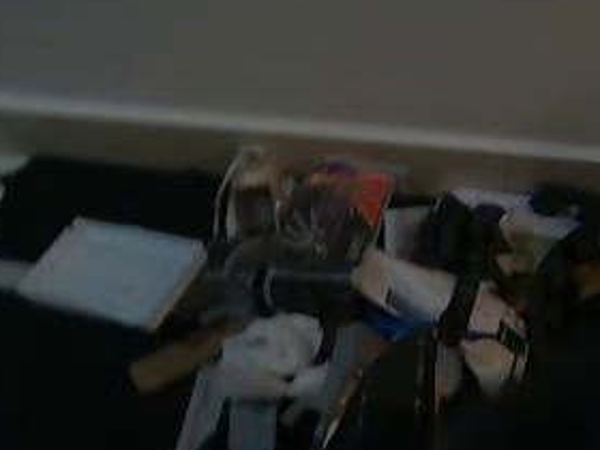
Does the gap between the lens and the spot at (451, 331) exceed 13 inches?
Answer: Yes.
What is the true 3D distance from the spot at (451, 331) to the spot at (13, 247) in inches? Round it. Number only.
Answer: 16
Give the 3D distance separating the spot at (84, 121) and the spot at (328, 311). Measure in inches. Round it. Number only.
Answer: 12
